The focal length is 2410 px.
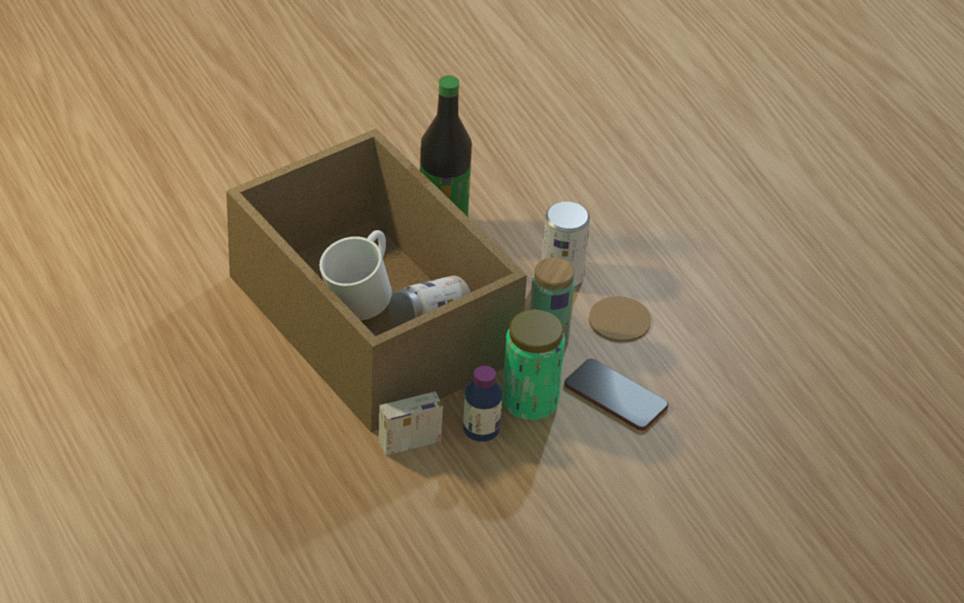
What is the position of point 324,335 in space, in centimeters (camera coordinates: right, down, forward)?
(-22.0, 4.8, 337.4)

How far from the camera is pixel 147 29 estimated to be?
4.008 m

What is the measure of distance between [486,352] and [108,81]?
0.890 meters

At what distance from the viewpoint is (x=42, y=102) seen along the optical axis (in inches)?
151.98

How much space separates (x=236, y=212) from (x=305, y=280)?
186 mm

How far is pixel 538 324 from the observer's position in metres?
3.330

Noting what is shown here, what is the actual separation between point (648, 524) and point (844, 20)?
1.214m

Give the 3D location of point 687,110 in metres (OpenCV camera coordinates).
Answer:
(0.334, -0.311, 3.917)

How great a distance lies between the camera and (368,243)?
3.362 meters

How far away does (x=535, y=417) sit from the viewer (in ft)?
11.126

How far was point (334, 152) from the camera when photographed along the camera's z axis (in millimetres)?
3541

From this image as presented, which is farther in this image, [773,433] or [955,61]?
[955,61]

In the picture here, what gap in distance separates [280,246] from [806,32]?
1.150m

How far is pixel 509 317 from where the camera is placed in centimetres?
340.5

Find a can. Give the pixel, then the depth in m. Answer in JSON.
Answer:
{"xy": [567, 235], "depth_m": 3.520}

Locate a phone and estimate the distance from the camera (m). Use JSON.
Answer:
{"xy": [616, 394], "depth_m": 3.434}

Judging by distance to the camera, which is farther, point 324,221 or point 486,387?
point 324,221

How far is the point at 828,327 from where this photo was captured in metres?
3.565

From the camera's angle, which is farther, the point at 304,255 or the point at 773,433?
the point at 304,255
